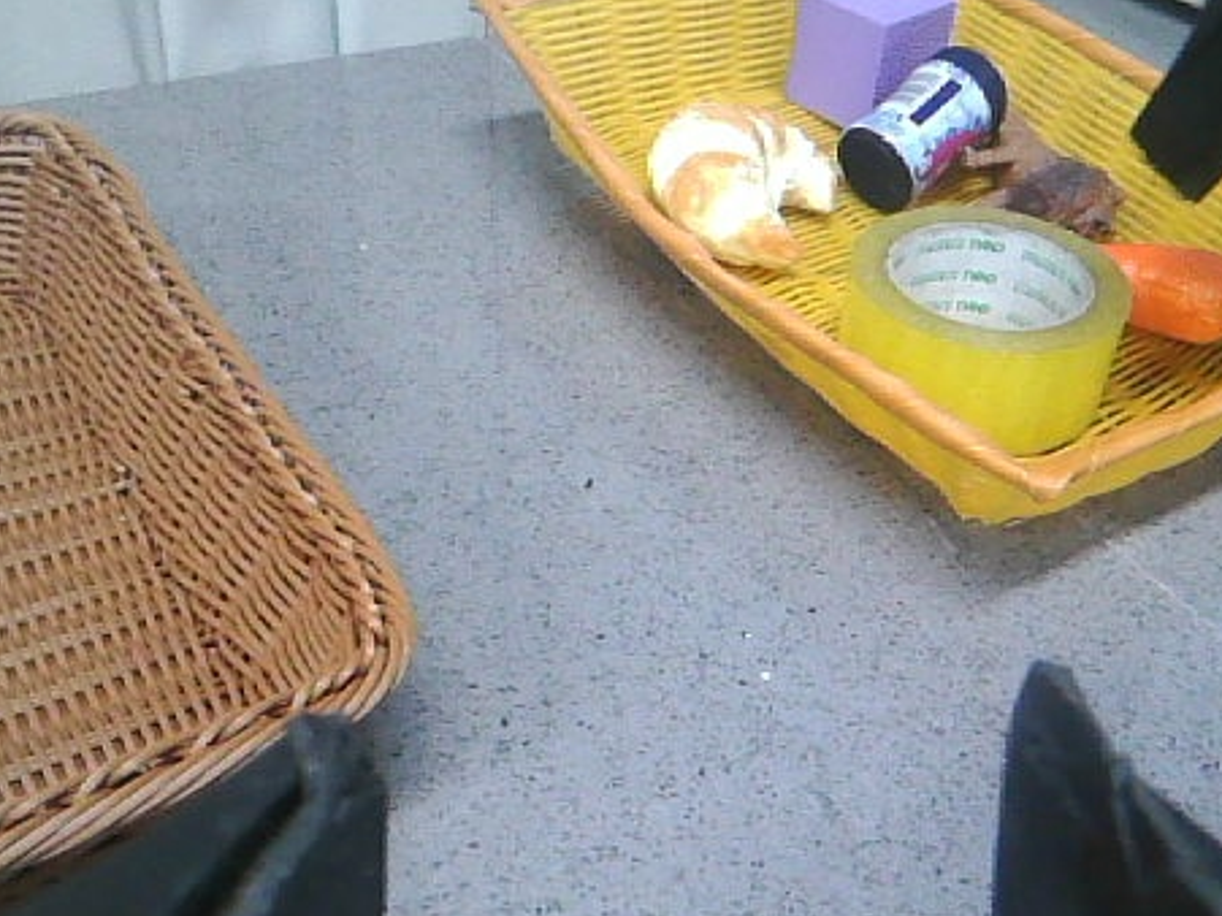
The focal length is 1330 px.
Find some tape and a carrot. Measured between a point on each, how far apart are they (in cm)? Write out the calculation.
Tape: at (1006, 361), depth ~ 48.3 cm
Carrot: at (1182, 283), depth ~ 56.9 cm
Gap across the image ~ 10.2 cm
Depth gap = 56.9 - 48.3 = 8.6 cm
Total distance = sqrt(gap across the image**2 + depth gap**2) = sqrt(10.2**2 + 8.6**2) = 13.3 cm
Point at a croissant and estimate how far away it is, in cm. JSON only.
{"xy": [724, 161], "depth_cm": 57.9}
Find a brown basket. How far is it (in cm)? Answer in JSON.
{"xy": [115, 567], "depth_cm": 41.4}
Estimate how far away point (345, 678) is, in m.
0.325
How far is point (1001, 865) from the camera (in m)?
0.114
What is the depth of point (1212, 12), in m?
0.419
